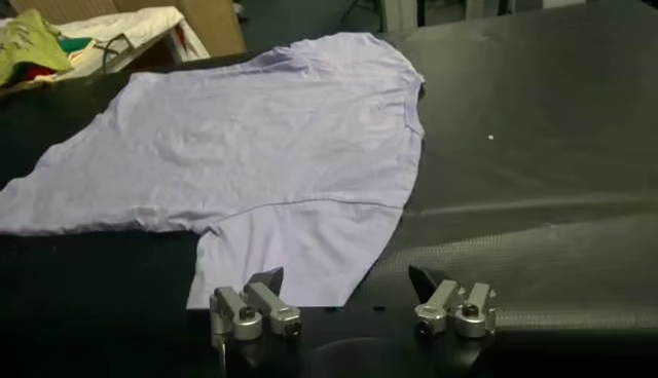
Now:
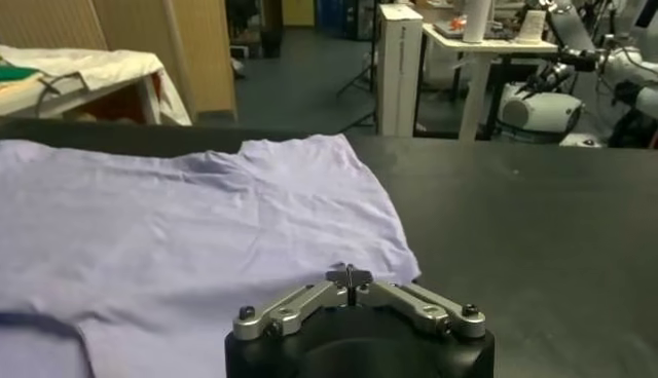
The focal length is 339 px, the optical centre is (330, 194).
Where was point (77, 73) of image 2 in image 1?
[122, 34]
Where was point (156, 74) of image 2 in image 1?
[179, 25]
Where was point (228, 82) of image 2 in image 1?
[235, 26]
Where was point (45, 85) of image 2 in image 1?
[103, 49]
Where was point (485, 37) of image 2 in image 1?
out of view
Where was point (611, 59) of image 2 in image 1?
out of view
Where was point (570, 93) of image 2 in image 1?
out of view
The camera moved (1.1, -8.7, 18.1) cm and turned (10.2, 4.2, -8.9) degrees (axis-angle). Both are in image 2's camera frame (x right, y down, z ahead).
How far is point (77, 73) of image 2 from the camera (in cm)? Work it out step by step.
Same point in image 1: (122, 34)
Lens distortion: small
Without the rotation = (122, 34) rotated by (-10.2, -4.2, 8.9) degrees = (126, 67)
Disparity in x = 126 - 77 = 49 px
Pixels from centre = 126 - 330 = -204 px
Depth = (focal length × move right - pixels from centre × move ahead) / disparity = (339 × 1.1 - (-204) × 18.1) / 49 = (372.9 - (-3692.4)) / 49 = 4065.3 / 49 = 83.0 cm
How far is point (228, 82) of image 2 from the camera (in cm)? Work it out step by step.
Same point in image 1: (235, 26)
Lens distortion: small
Without the rotation = (235, 26) rotated by (-10.2, -4.2, 8.9) degrees = (237, 80)
Disparity in x = 237 - 228 = 9 px, too small to triangulate
Depth by eye ≈ 252.4 cm
